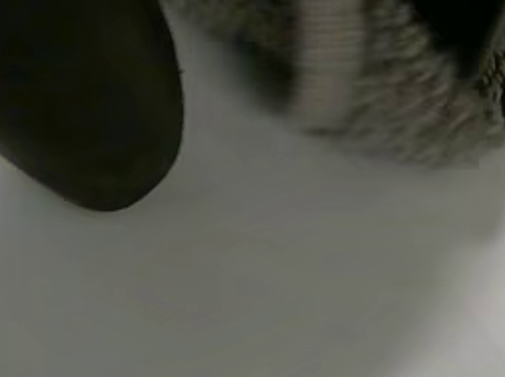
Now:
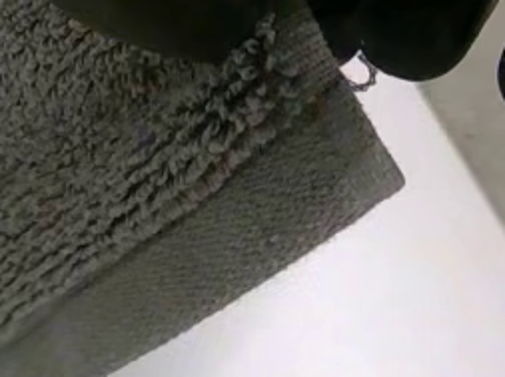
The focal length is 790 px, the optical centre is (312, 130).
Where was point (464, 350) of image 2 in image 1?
out of view
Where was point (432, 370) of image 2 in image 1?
out of view
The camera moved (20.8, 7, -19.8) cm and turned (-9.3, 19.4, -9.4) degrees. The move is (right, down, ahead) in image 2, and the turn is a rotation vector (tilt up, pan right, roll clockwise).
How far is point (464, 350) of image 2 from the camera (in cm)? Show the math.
Same point in image 1: out of view, so can't triangulate
Depth ≈ 59.2 cm
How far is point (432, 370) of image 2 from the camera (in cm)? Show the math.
Same point in image 1: out of view, so can't triangulate
Depth ≈ 54.8 cm
